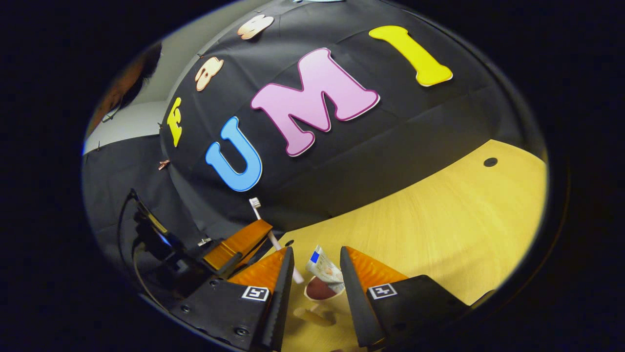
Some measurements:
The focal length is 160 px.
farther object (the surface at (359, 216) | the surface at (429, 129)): The surface at (359, 216)
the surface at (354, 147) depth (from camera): 0.472 m
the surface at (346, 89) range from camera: 0.387 m
